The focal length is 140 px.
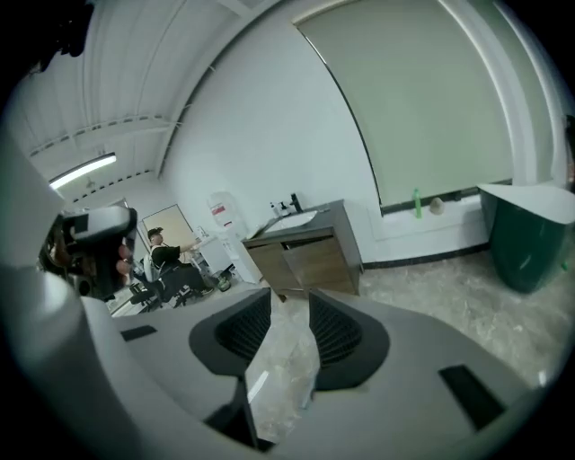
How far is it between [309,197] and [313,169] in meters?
0.253

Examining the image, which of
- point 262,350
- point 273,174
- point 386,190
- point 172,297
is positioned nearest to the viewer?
point 262,350

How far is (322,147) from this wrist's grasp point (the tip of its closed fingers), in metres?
1.143

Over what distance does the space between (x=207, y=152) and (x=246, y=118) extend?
80.7 centimetres

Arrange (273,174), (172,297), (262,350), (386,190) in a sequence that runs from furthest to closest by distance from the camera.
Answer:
(172,297)
(273,174)
(386,190)
(262,350)

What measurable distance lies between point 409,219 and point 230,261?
99.59 inches

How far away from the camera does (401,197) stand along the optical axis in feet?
3.210

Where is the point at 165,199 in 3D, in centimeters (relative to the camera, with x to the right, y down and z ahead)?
(-313.5, -71.4, 272.5)

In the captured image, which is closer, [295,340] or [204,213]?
[295,340]

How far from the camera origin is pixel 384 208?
1.094m

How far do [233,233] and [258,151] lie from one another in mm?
1036

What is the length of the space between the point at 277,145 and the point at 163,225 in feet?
10.779

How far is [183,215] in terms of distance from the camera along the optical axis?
2.796 meters

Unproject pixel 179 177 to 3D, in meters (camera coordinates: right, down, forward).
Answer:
(-2.196, -0.994, 2.199)

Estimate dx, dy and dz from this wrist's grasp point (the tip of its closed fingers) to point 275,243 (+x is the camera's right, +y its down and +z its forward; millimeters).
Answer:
(-91, 64, 869)

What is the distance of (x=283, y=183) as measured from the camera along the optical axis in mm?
1280

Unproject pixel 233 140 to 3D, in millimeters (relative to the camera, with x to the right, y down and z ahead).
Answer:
(-622, -966, 1306)

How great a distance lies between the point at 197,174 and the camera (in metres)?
1.864

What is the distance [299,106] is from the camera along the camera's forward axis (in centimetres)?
89.0

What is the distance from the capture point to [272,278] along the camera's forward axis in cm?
119.8

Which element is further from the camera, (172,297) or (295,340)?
(172,297)

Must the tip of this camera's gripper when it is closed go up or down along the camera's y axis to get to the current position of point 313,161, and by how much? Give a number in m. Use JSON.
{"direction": "up", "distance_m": 0.605}

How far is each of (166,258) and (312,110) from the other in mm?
2696

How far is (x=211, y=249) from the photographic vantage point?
2.063 metres

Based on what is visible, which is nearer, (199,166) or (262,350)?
(262,350)

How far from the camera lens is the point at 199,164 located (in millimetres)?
1740

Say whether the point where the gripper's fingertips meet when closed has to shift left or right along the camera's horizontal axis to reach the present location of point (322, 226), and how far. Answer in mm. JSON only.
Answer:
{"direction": "right", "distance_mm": 193}
